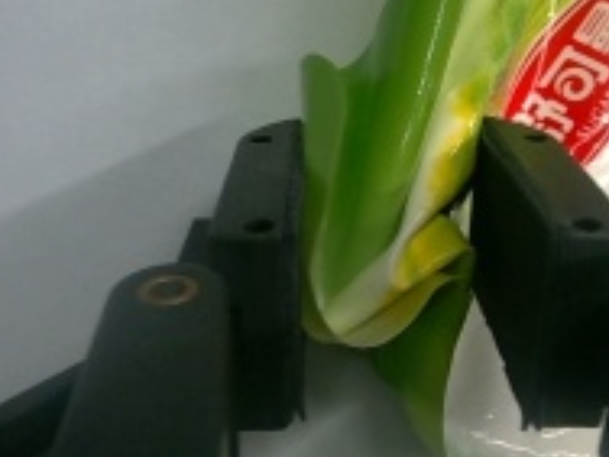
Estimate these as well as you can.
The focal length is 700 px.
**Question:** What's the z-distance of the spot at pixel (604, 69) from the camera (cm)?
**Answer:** ~10.0cm

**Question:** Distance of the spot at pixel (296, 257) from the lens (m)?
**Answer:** ~0.075m

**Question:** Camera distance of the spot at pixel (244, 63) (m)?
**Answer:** ~0.110m

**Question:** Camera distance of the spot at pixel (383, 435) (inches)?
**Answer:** ~4.3in

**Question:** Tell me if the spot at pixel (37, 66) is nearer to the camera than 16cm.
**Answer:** Yep

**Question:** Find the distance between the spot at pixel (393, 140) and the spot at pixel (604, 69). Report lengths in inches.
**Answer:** ~1.5in

